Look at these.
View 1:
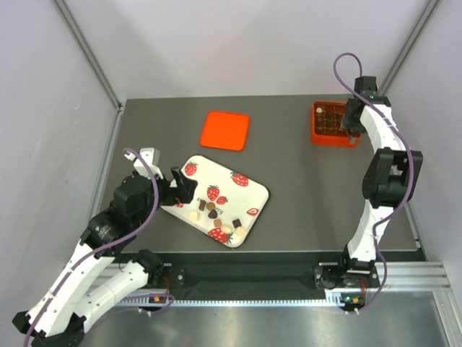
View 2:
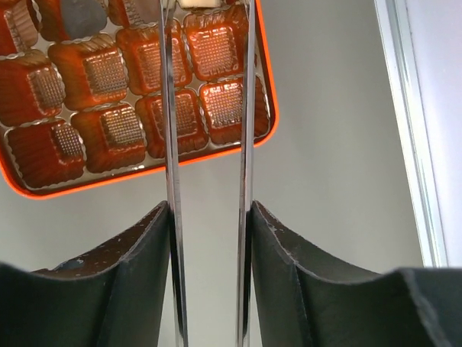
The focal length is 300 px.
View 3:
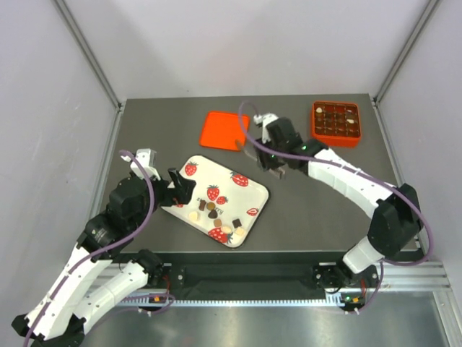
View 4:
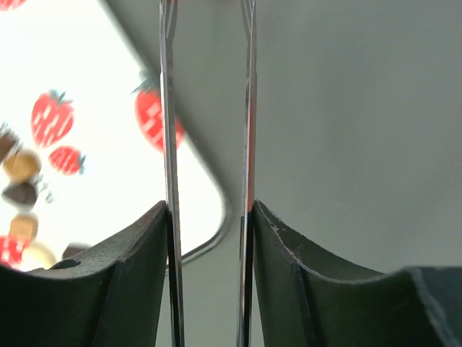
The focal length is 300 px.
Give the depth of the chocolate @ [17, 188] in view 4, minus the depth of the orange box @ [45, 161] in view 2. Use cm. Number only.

7.7

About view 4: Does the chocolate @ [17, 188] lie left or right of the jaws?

left

